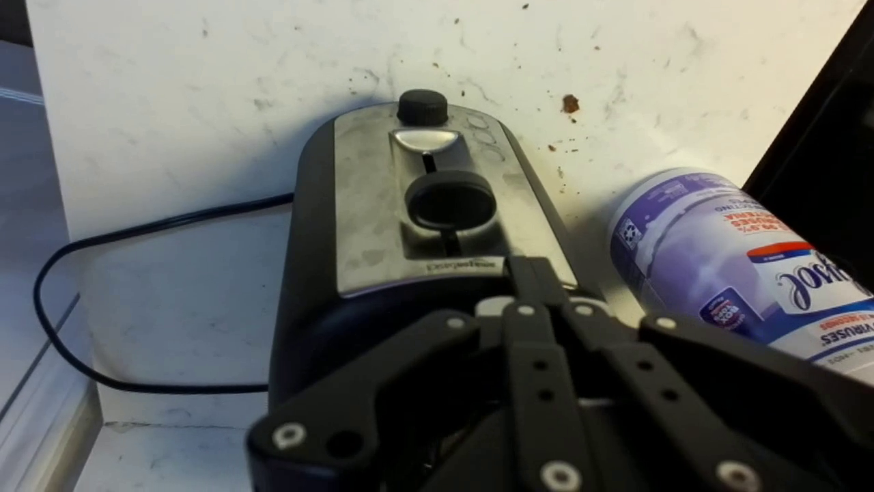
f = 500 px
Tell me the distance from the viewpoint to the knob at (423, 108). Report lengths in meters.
Around 0.276m.
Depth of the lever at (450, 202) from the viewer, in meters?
I'd estimate 0.206m.
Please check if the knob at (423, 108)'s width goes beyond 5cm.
Nope
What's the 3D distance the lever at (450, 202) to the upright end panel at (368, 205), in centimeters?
About 4.2cm apart.
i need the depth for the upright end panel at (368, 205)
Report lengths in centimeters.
Its depth is about 22.6cm.
